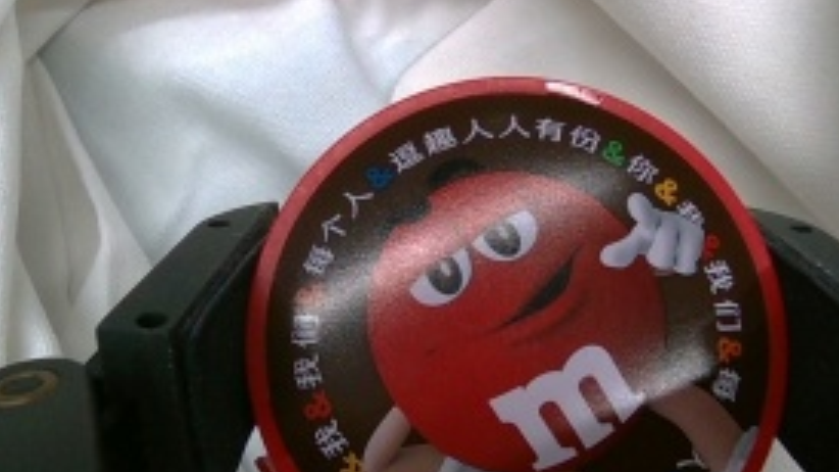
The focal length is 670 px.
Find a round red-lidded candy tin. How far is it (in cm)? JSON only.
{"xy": [515, 314], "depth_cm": 6.9}
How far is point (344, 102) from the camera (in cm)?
16.5
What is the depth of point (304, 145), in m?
0.163
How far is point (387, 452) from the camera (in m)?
0.067
